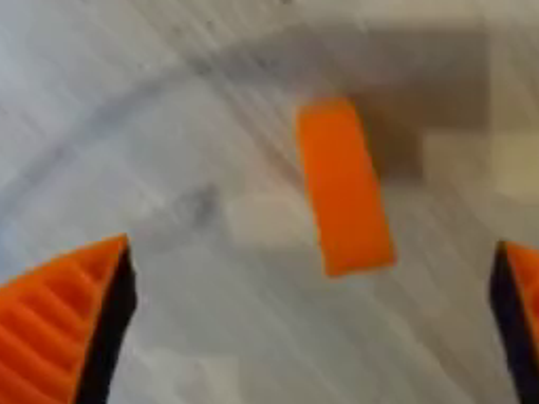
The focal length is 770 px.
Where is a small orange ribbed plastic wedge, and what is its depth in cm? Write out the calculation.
Position in the image: (343, 185)
Endpoints: (308, 194), (378, 178)
Size in pixels = √((378 − 308)² + (194 − 178)²) = 72 px
Actual size ≈ 2.0 cm
Depth = focal length × actual size ÷ size in pixels = 770 × 2.0 ÷ 72 = 21.4 cm
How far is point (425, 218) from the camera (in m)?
0.30
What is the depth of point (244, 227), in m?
0.30
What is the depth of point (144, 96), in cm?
28.8
